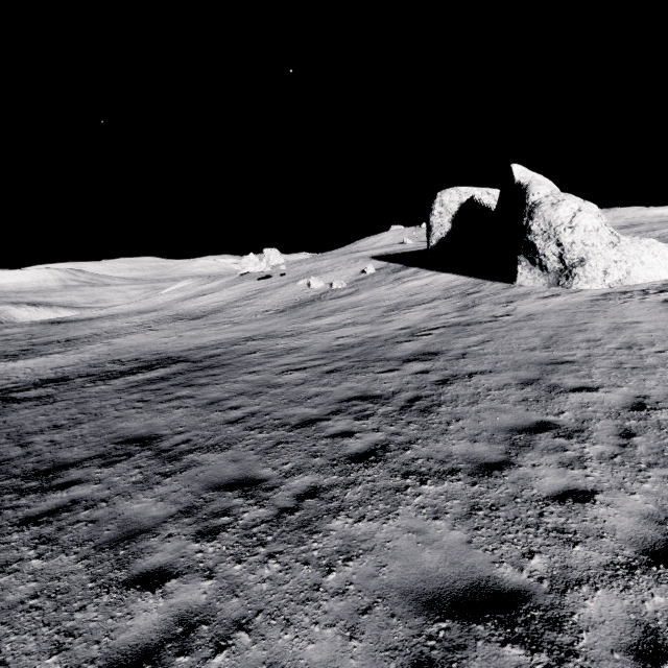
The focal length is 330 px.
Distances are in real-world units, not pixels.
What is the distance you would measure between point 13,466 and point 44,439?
1.62 metres

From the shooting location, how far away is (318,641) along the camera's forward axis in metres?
3.29

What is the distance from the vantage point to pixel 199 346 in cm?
2264

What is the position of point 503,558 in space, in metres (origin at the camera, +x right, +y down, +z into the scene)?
(1.99, 2.64, 3.92)

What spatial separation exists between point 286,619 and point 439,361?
8.92m

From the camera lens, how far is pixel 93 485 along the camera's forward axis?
6.68 meters

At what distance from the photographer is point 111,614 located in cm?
381

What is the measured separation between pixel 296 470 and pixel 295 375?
617cm

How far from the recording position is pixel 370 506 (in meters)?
5.05

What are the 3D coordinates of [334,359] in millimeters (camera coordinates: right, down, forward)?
(21, 1035, 13523)

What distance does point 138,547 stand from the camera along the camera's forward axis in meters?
4.80

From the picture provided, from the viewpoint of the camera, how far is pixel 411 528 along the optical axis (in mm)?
4531

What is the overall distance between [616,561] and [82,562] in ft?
22.2

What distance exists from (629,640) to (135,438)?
9.74 m

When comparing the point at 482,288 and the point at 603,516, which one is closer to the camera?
the point at 603,516

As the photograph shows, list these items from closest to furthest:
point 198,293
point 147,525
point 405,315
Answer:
point 147,525 < point 405,315 < point 198,293

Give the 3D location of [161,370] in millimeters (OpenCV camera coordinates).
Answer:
(-8857, 1846, 17125)

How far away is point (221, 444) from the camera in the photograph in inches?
304

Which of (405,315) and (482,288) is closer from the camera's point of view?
(405,315)

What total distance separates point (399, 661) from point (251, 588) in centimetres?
182

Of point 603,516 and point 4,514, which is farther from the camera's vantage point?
point 4,514

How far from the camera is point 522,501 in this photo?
4.76 metres

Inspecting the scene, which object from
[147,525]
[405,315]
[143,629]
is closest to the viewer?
[143,629]
